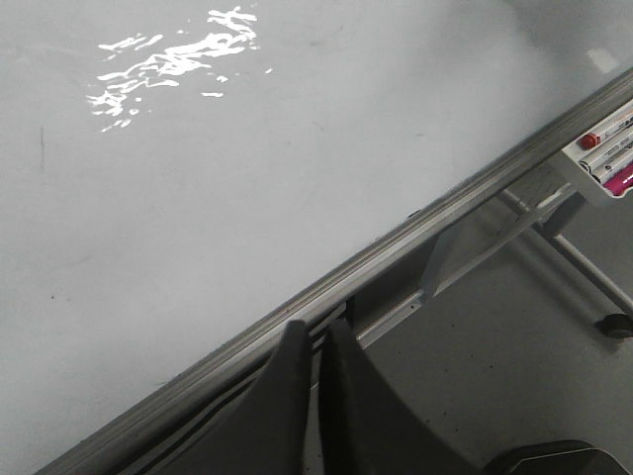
1. Distance of pixel (x=611, y=40) from the lens?
1: 1.9 in
2: 3.6 in
3: 6.9 in
4: 13.1 in
4
2. In this image, which is closer: pixel (x=407, y=385) or pixel (x=117, y=426)?
1: pixel (x=117, y=426)
2: pixel (x=407, y=385)
1
3. What's the distance from my viewpoint to pixel (x=104, y=373)?
1: 2.3 in
2: 17.7 in
3: 4.6 in
4: 9.0 in
4
4. Quick one: pixel (x=408, y=324) nearer the lens than pixel (x=374, y=140)?
1: Yes
2: No
2
